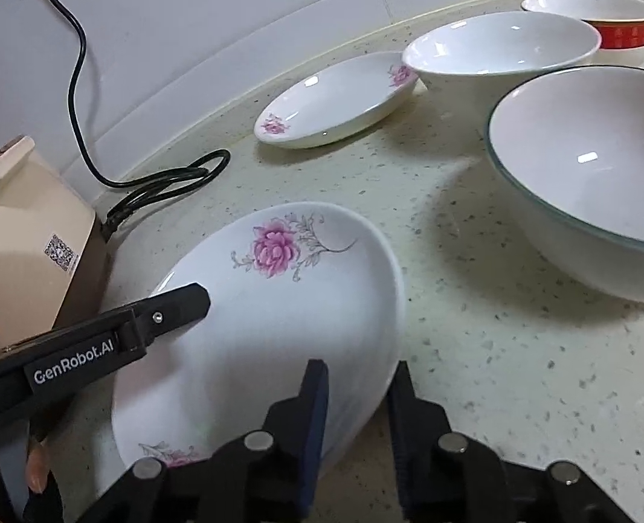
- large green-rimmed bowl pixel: (631, 203)
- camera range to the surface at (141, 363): 16.2 centimetres
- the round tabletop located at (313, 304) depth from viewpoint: not found
